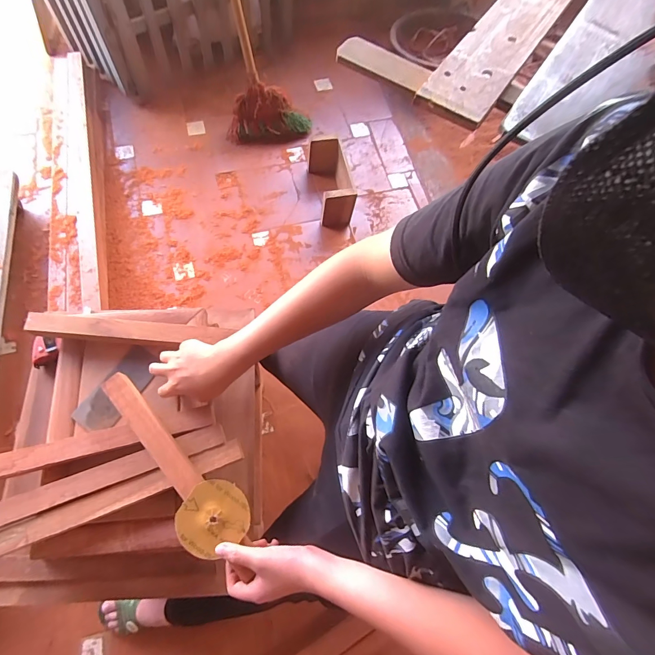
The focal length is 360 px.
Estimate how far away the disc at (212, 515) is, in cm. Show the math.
Endpoints: (212, 479), (212, 561)
Real size ≈ 10.6 cm
Size in the image = 561 - 479 = 82 px
Depth = focal length * real size / size in the image = 360 * 10.6 / 82 = 46.5 cm
